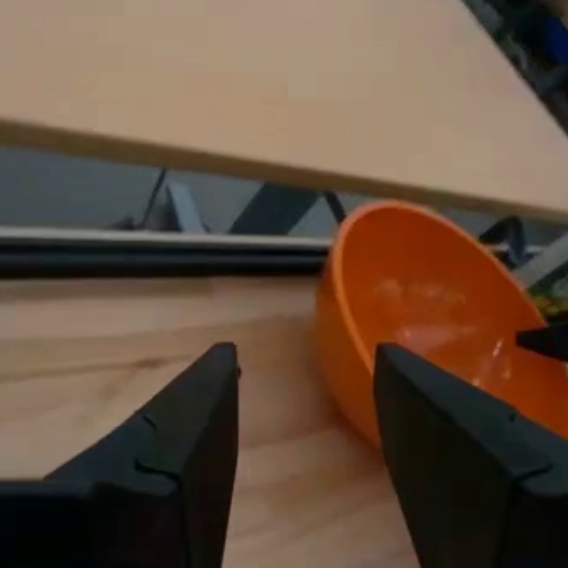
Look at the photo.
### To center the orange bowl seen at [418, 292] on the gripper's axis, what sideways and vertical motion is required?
Right: 118 mm and down: 118 mm

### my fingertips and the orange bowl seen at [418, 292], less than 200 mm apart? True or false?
False

